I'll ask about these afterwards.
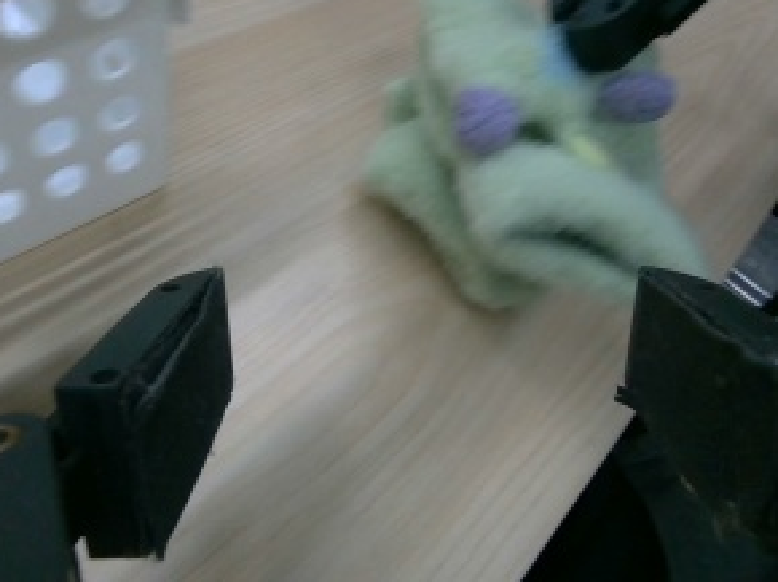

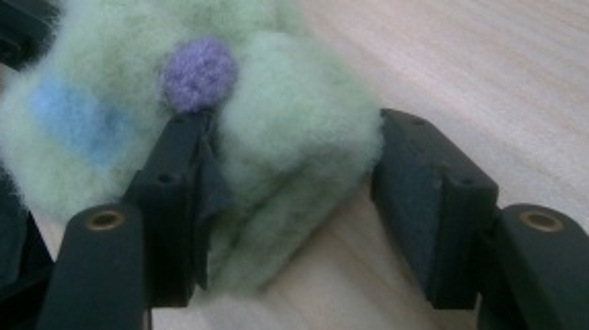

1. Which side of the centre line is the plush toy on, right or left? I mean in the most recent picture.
Left
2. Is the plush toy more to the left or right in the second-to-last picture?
Right
